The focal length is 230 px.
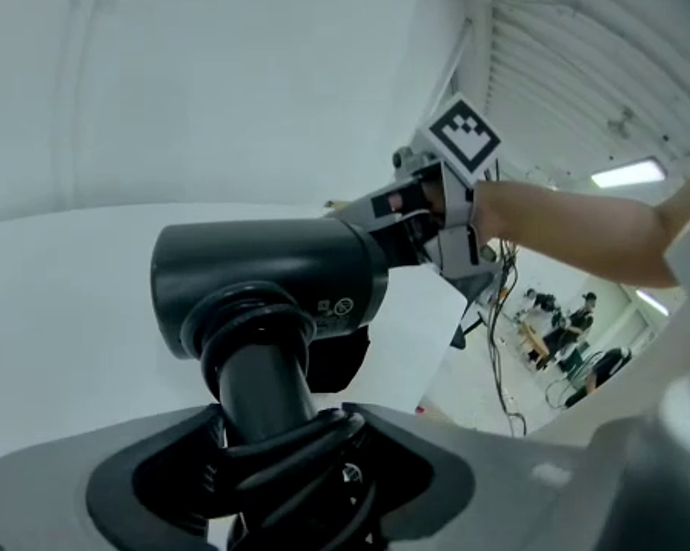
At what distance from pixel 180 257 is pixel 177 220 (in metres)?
0.401

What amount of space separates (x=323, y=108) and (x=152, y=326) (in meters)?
0.895

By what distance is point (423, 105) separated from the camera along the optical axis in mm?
1529

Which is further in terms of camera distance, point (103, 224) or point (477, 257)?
point (103, 224)

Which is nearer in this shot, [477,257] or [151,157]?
[477,257]

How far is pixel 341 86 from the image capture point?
0.771 metres

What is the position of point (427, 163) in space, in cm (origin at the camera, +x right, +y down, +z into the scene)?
(7.6, -9.9, 20.1)

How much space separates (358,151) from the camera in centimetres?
117.7

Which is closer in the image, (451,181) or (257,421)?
(257,421)

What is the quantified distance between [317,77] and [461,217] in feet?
2.523

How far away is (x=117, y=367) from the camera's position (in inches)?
5.63

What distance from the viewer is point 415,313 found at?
512 mm

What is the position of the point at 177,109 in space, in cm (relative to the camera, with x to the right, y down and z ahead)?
(-34.3, -38.3, 36.8)

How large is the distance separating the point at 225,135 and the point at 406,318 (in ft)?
2.071

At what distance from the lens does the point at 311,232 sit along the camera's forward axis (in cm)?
12.6

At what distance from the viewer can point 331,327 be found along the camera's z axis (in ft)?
0.446

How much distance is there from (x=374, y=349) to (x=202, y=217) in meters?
0.438

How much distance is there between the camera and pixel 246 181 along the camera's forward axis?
67.6 cm

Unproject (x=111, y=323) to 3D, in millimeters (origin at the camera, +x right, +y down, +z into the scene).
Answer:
(-250, 50, 169)

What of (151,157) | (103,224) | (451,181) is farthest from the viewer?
(151,157)

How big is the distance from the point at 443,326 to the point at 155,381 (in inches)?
21.65

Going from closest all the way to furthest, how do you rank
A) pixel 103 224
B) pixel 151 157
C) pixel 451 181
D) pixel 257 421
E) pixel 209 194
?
pixel 257 421 → pixel 451 181 → pixel 103 224 → pixel 151 157 → pixel 209 194

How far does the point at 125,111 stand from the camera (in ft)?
0.901
